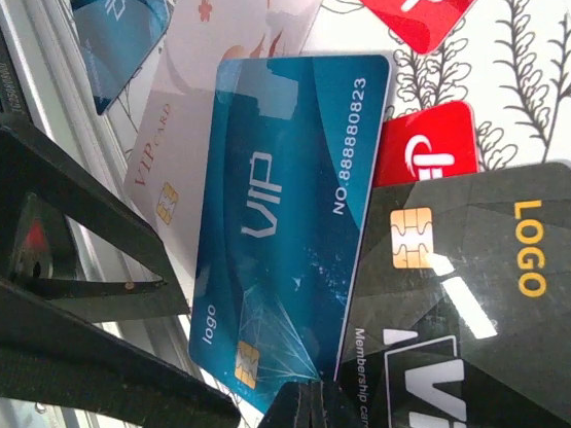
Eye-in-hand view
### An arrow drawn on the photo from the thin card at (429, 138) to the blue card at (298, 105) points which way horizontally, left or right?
Left.

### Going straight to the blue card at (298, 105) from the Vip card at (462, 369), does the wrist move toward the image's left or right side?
Left.

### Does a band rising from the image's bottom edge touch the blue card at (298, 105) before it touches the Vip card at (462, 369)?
No.

